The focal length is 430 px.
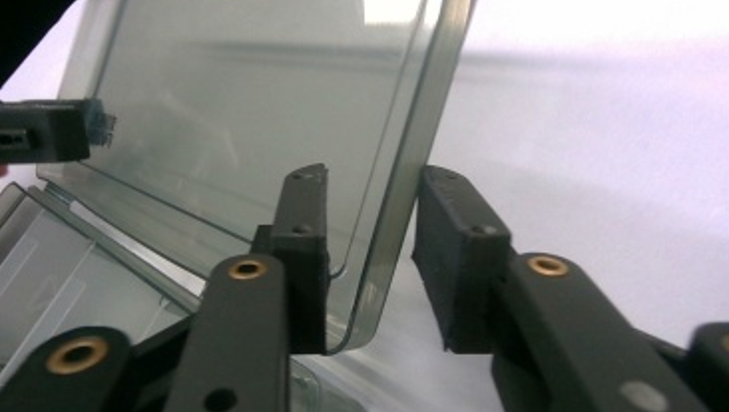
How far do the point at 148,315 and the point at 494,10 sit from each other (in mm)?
179

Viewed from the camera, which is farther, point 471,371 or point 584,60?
point 584,60

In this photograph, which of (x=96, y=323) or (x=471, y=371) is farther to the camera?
(x=96, y=323)

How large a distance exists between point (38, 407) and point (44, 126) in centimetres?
17.4

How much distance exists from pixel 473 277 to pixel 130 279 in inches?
5.07

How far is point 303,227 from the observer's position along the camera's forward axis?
74mm

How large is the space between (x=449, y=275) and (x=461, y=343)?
0.48 inches

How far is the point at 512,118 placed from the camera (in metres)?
0.147

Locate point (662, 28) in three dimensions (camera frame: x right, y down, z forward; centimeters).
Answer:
(9.3, -5.5, 14.0)

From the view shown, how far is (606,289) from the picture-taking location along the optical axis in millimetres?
110

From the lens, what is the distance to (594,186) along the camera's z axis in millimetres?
124

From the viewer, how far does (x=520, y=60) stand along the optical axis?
15.7 cm

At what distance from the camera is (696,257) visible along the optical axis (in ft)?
0.347

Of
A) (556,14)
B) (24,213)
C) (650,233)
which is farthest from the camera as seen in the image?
(24,213)

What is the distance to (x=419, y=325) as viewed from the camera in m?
0.126

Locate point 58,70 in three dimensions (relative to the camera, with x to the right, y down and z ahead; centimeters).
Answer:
(-26.5, -11.7, 36.1)

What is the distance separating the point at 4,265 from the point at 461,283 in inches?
6.99

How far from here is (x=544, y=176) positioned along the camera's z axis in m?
0.132

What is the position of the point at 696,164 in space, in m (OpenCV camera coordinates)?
(0.086, -0.011, 0.116)

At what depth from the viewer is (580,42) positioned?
0.150 metres

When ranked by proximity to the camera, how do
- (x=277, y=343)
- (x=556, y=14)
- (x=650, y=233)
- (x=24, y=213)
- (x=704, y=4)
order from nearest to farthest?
(x=277, y=343)
(x=650, y=233)
(x=704, y=4)
(x=556, y=14)
(x=24, y=213)

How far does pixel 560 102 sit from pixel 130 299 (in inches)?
6.39

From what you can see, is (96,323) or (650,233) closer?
(650,233)
